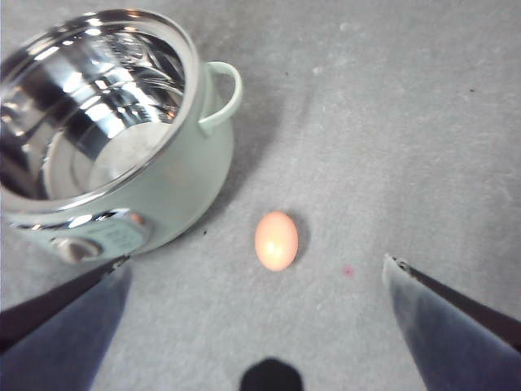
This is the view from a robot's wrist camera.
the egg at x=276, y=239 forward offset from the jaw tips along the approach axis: 20 centimeters
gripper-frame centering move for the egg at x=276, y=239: Right 1 centimeter / down 9 centimeters
